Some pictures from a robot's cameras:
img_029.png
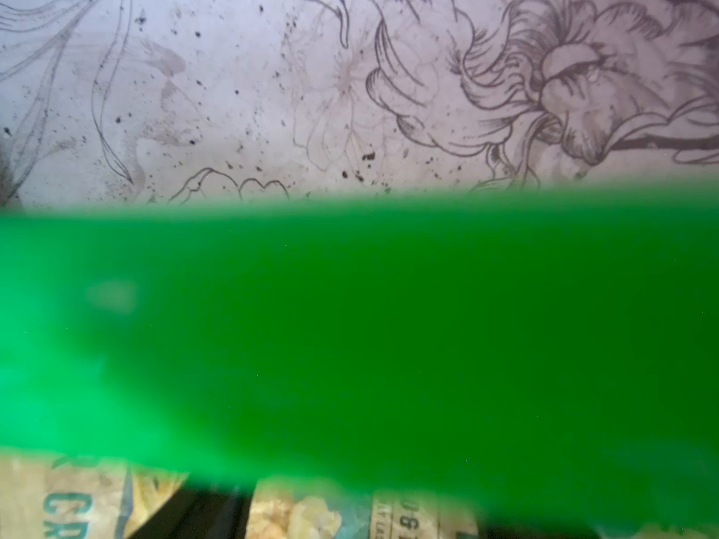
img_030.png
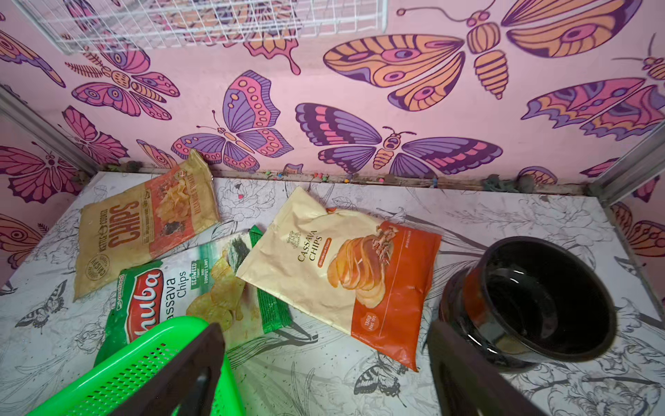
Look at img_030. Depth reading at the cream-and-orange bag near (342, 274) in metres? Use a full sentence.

In camera coordinates, the cream-and-orange bag near (342, 274) has a depth of 0.382 m.

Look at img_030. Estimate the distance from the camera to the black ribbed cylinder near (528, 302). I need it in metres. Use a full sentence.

Measured from the camera, the black ribbed cylinder near (528, 302) is 0.232 m away.

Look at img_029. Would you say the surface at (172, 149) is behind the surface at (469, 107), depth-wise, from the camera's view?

yep

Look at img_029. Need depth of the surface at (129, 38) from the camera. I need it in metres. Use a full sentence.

The surface at (129, 38) has a depth from the camera of 0.117 m.

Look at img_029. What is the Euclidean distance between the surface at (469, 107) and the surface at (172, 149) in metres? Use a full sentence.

From the surface at (469, 107) to the surface at (172, 149) it is 0.112 m.

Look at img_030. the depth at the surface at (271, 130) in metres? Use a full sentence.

From the lens, the surface at (271, 130) is about 0.465 m away.

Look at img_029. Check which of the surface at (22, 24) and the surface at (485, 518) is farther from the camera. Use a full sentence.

Measured from the camera, the farther of the surface at (22, 24) and the surface at (485, 518) is the surface at (22, 24).

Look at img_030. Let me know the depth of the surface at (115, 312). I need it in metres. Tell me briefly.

The camera depth at the surface at (115, 312) is 0.400 m.

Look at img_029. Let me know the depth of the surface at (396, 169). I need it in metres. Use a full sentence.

The surface at (396, 169) appears at a camera distance of 0.106 m.

